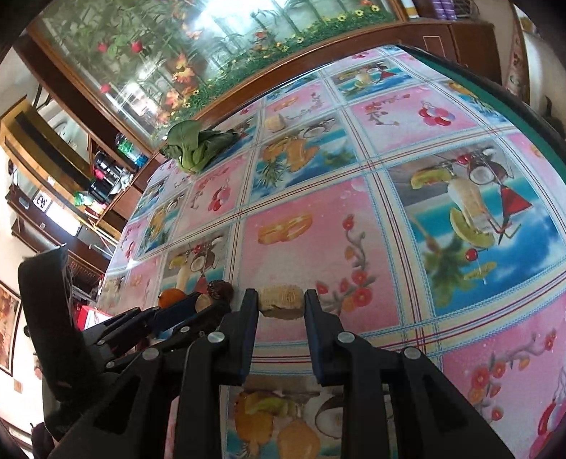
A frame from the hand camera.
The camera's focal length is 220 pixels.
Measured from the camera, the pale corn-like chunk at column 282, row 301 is 112 millimeters away.
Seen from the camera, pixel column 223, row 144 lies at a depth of 364 millimeters.
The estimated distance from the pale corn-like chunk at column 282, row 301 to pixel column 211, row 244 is 152 millimeters.
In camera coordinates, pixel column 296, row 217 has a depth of 194 millimeters.
